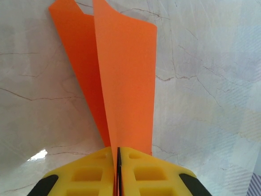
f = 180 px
Input: Work out how far left or right the orange paper at x=123, y=71 is from the claw.
Output: Right: 4 millimetres.
Input: How far should I advance the hand so its fingertips are level with the orange paper at x=123, y=71?
Output: 44 millimetres.
Input: What up/down adjustment of the end effector, in its own frame, centers it on the orange paper at x=123, y=71?
Output: Up: 31 millimetres.
